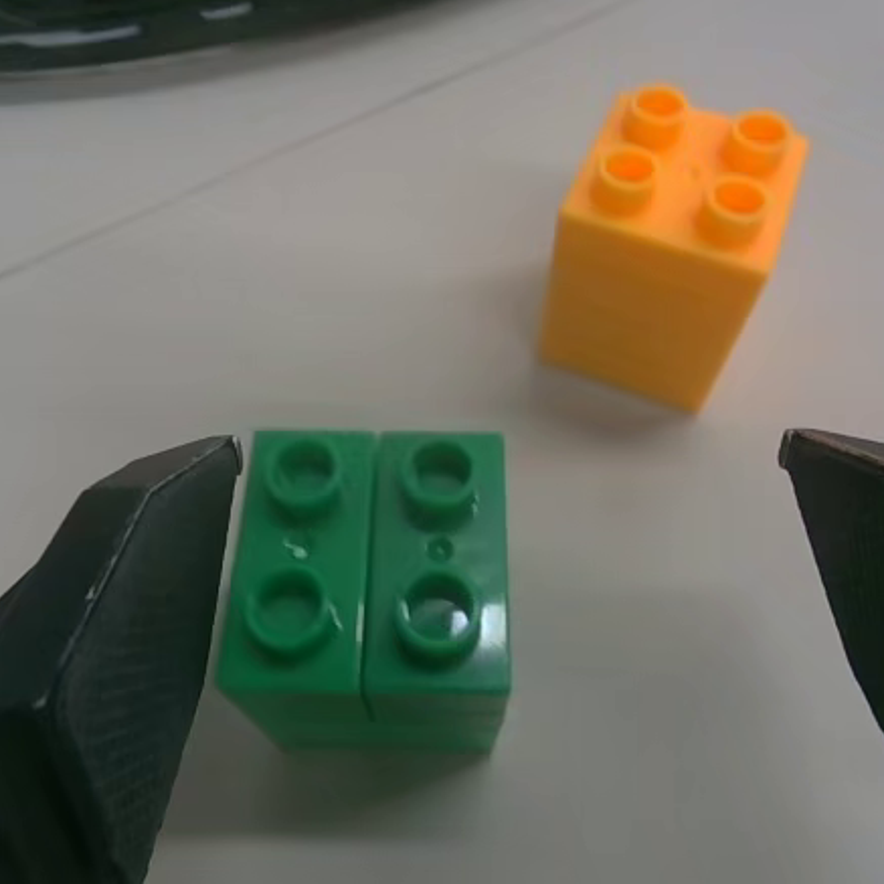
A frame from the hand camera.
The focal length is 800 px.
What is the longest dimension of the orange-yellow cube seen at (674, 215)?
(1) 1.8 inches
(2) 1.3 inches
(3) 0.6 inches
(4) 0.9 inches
(1)
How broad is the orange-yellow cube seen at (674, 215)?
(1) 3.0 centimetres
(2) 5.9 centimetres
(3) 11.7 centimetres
(1)
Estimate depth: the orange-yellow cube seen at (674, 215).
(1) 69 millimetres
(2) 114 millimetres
(2)
